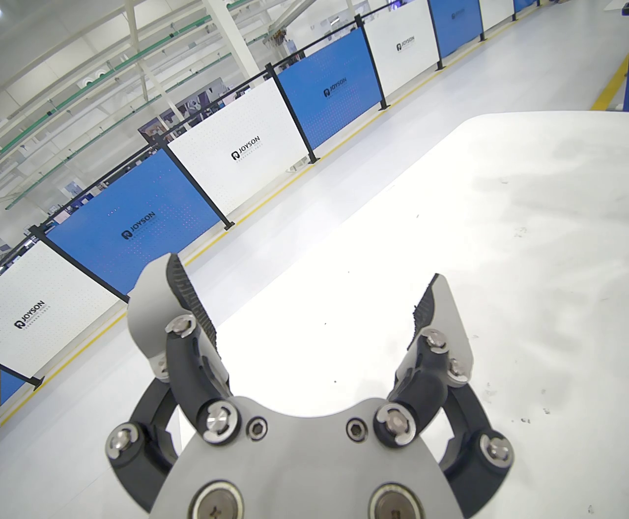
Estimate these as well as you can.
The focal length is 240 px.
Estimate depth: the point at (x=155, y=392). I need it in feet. 0.3 feet
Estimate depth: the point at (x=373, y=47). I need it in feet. 9.4 feet
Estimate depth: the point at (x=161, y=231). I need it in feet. 8.0 feet
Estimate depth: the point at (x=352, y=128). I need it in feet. 10.2 feet
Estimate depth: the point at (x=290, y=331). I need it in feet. 1.3 feet
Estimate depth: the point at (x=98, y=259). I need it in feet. 7.4 feet
